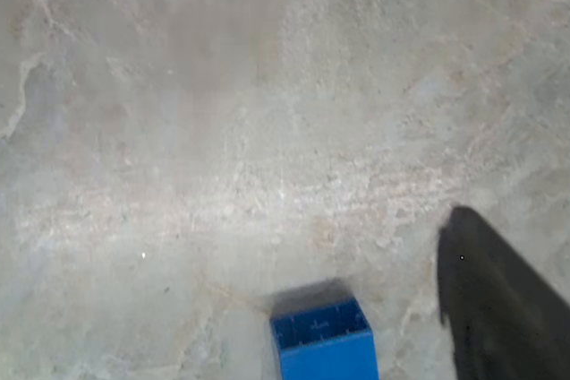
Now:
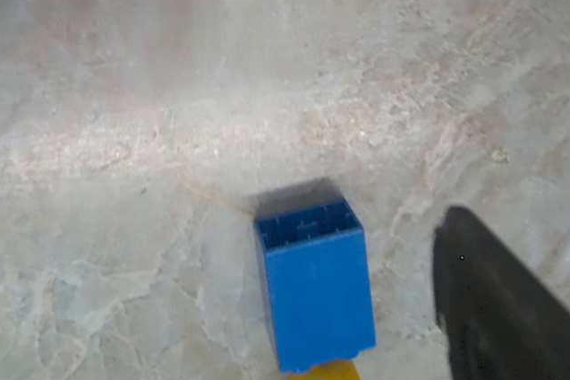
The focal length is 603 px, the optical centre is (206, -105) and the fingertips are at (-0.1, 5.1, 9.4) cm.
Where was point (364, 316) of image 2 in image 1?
out of view
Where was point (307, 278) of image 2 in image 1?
[320, 376]
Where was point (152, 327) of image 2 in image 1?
out of view
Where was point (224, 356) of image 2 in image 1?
out of view
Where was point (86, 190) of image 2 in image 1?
[115, 288]
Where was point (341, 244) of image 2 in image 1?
[352, 345]
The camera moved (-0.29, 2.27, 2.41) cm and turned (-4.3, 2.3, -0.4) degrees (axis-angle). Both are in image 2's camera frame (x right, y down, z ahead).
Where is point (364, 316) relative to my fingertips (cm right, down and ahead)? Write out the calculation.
Same point in image 1: out of view, so can't triangulate
Depth by eye ≈ 18.6 cm
Right of the camera ≈ 4.9 cm
Down from the camera ≈ 12.1 cm
From the fingertips = (right, down, depth) - fingertips = (4.9, 12.1, 18.6) - (-0.1, 5.1, 9.4) = (5.0, 7.0, 9.2) cm
Between the fingers? no
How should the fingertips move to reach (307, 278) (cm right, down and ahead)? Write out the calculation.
Same point in image 1: (320, 376)
Lens distortion: small, but non-square pixels can throw off triangulation
Depth by eye ≈ 18.2 cm
Right of the camera ≈ 3.1 cm
Down from the camera ≈ 10.8 cm
From the fingertips = (right, down, depth) - fingertips = (3.1, 10.8, 18.2) - (-0.1, 5.1, 9.4) = (3.2, 5.7, 8.8) cm
Between the fingers? no
